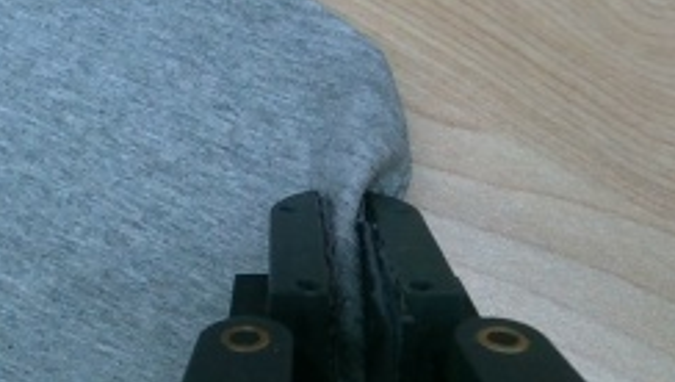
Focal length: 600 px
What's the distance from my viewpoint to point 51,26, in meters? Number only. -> 0.124
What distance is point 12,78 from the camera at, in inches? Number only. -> 4.7
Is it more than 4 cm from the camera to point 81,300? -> yes
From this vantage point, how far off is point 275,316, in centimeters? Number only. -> 7.6
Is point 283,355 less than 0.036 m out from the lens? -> no
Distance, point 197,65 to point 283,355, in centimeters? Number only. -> 7.3
